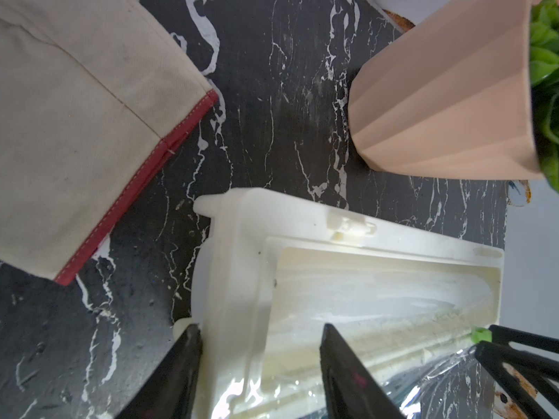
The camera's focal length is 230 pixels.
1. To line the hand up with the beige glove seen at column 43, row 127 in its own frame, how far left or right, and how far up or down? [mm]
left 100; up 69
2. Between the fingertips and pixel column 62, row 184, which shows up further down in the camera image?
the fingertips
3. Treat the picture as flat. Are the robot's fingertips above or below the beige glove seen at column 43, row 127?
below
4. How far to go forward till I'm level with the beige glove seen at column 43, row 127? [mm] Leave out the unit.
49
